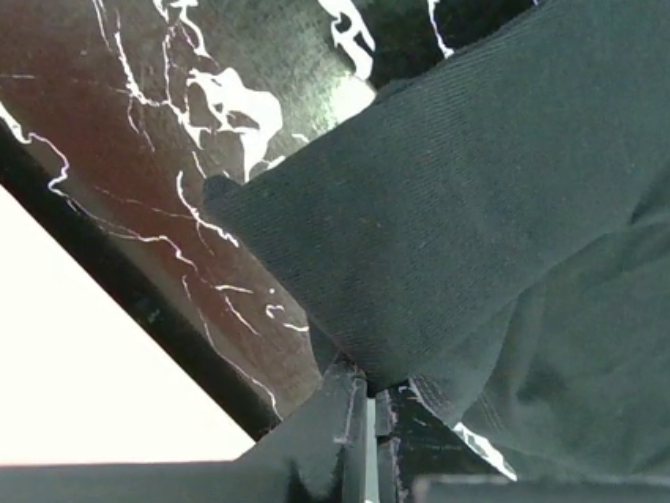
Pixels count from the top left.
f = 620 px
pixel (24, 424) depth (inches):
13
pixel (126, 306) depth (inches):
12
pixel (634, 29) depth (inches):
8
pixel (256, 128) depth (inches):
10
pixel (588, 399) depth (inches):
11
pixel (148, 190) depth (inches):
11
